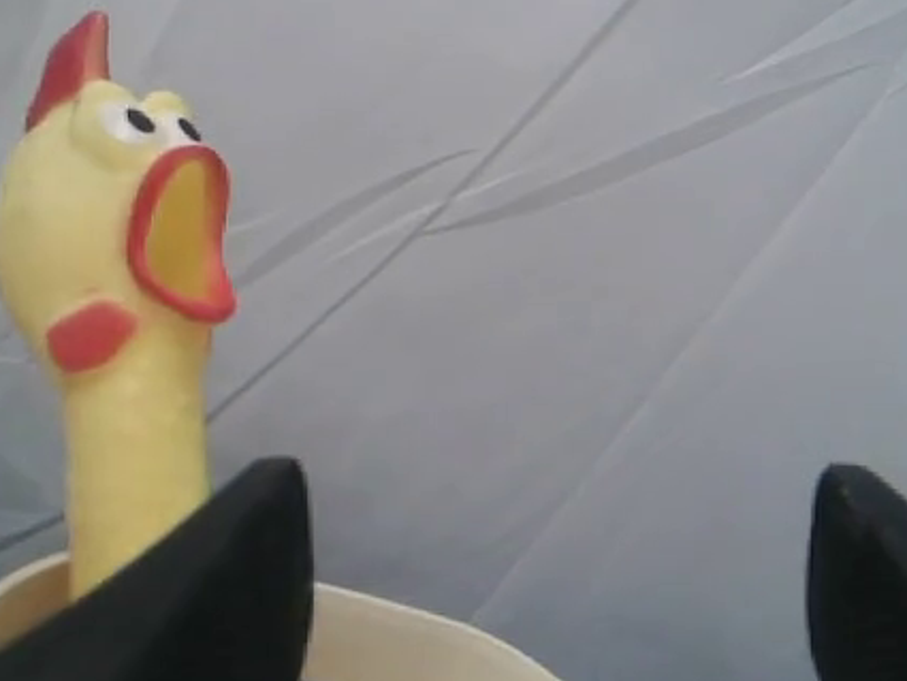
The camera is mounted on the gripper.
Operator: Estimate the distance from the fingertips to the long yellow rubber chicken at x=109, y=220.
[a] 5 inches [b] 10 inches
Robot: [a] 5 inches
